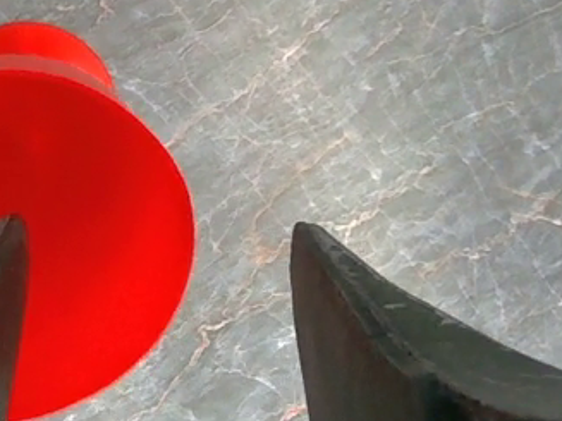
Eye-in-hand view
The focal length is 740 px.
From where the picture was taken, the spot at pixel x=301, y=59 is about 33.1 cm away.
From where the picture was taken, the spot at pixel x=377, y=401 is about 9.5 cm away.
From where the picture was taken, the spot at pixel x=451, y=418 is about 7.3 cm away.
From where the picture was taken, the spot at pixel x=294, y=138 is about 34.2 cm away.
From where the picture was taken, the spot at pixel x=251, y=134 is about 33.5 cm away.
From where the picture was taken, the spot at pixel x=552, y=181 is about 38.8 cm away.
